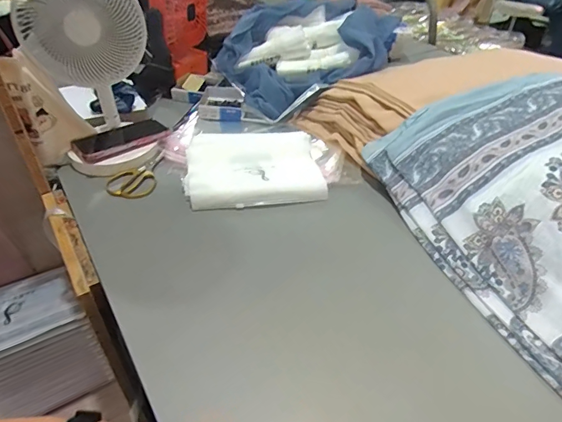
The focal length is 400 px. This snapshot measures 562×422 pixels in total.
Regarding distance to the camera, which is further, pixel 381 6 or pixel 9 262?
pixel 381 6

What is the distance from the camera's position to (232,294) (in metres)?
0.618

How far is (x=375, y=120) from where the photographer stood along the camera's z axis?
0.753 metres

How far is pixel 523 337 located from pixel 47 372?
798mm

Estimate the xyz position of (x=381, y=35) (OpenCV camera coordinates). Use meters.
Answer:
(0.274, -0.477, 1.099)

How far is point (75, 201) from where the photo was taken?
2.364 feet

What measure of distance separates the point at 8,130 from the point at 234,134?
0.404 metres

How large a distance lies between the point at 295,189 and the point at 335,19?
2.114ft

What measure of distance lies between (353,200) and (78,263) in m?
0.425

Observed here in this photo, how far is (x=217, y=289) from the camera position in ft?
2.019

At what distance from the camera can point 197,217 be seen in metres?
0.670

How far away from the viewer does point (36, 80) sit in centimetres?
73.9

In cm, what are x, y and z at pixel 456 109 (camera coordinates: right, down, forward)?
(29.9, -17.2, 68.6)

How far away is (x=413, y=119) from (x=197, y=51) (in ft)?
2.091

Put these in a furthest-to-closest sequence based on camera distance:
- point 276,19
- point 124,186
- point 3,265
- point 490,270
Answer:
point 276,19
point 3,265
point 124,186
point 490,270

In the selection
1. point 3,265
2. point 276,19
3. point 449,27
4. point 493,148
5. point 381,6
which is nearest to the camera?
point 493,148

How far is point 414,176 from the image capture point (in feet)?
2.118

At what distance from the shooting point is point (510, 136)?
2.100 feet

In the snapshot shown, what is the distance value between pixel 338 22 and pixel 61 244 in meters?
0.872

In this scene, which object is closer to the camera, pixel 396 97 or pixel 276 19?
pixel 396 97

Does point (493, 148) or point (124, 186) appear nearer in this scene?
point (493, 148)

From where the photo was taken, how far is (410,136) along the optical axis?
0.667m

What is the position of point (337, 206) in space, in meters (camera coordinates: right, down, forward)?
(0.092, -0.007, 0.659)
